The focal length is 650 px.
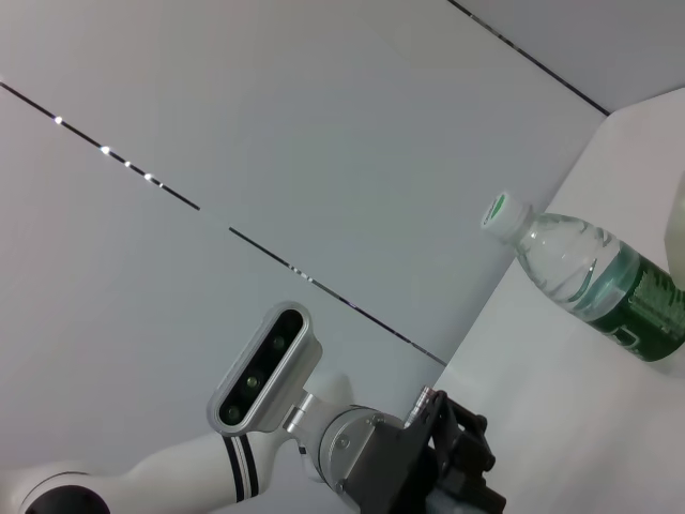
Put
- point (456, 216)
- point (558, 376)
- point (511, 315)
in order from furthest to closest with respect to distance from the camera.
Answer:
point (456, 216) → point (511, 315) → point (558, 376)

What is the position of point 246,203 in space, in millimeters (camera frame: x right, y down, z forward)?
(-134, -71, 845)

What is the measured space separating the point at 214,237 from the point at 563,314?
1.449 ft

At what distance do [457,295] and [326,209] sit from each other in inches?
8.43

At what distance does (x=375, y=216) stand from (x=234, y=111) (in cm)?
22.6

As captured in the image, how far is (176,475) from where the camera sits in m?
0.495

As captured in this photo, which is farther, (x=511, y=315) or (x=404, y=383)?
(x=404, y=383)

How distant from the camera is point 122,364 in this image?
845 millimetres

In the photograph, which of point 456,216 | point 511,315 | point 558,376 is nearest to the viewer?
point 558,376

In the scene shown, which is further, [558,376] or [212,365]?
[212,365]

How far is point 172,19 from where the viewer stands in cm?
81.5

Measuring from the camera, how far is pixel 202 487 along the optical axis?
0.501 metres

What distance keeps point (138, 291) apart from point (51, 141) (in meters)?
0.213

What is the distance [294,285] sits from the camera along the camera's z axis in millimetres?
862

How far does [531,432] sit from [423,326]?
31.0 cm

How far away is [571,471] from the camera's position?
1.662 ft

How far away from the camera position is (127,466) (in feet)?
2.808

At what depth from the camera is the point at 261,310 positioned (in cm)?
86.0

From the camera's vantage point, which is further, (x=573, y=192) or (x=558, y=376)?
(x=573, y=192)

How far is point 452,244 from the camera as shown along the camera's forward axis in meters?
0.879

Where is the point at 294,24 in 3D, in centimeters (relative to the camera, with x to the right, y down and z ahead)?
(-7.0, -29.7, 82.8)

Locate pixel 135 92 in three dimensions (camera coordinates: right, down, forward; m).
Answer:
(-0.268, -0.208, 0.818)

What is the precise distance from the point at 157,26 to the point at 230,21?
90 mm
